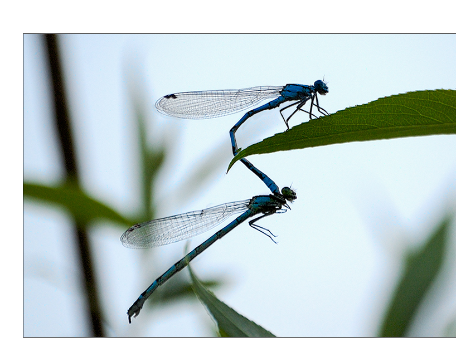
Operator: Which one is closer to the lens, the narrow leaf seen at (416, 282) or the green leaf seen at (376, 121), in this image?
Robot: green leaf
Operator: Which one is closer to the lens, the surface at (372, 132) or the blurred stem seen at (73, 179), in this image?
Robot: surface at (372, 132)
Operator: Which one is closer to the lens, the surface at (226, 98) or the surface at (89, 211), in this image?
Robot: surface at (89, 211)
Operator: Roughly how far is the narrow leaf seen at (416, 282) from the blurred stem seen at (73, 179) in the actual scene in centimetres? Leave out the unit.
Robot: 7.0
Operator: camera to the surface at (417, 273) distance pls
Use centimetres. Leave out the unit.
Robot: 11.6
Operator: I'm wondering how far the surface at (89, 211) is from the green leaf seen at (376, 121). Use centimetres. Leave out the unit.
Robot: 6.3
